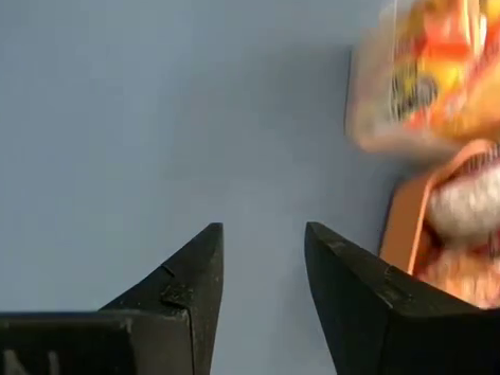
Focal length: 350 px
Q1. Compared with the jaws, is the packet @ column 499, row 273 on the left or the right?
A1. right

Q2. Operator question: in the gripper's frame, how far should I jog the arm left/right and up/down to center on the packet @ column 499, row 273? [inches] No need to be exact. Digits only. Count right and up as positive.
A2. (6, -3)

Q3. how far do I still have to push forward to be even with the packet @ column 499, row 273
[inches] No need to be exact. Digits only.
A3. 4

